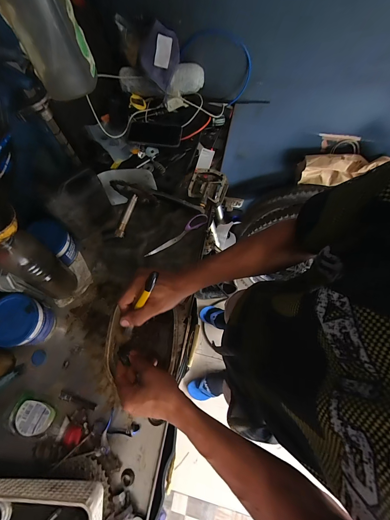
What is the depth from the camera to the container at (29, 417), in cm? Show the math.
Edge pixels: (8, 416), (55, 416)
Real span parallel to the image plane ≈ 9.7 cm
Span in pixels = 55 − 8 = 47 px
Focal length ≈ 240 px
Distance = focal length × real span ÷ span in pixels = 240 × 9.7 ÷ 47 = 49.5 cm
